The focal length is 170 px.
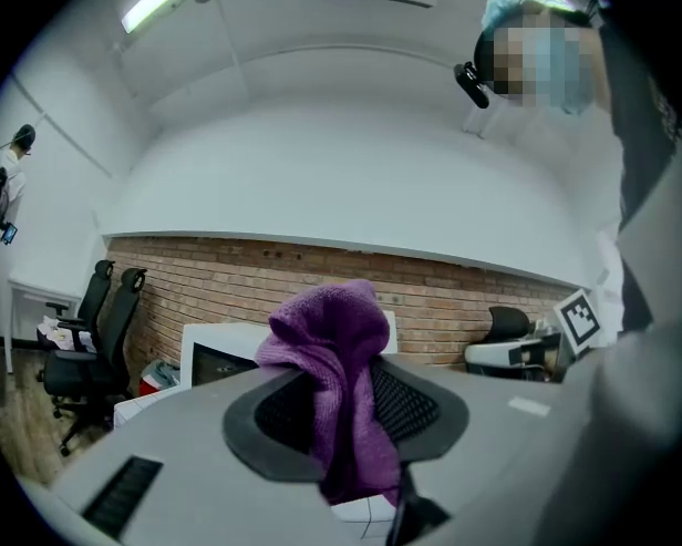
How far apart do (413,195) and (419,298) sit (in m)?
0.56

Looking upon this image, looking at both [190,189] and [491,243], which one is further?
[190,189]

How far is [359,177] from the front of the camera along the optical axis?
86.1 cm

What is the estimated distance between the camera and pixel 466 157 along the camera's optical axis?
959 millimetres

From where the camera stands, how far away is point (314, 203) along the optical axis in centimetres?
81.4

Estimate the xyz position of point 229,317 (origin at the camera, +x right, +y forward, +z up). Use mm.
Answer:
(-607, 797, -241)

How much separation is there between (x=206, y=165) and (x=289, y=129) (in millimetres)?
684

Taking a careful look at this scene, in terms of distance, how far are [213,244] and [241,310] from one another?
1.609 feet

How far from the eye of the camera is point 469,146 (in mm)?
1005

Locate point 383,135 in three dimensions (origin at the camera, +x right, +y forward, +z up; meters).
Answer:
(0.303, 0.976, 0.973)

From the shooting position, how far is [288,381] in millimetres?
72

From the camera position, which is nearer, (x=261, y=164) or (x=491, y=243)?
(x=491, y=243)

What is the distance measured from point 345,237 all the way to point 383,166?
0.54 meters

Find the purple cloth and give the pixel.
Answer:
(342,380)

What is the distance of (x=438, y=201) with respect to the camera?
83.2 centimetres

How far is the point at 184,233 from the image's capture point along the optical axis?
31.84 inches

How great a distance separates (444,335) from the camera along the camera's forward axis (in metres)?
0.78

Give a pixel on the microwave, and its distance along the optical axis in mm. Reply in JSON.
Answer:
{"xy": [221, 357], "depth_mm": 317}

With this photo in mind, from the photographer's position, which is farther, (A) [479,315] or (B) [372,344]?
(A) [479,315]
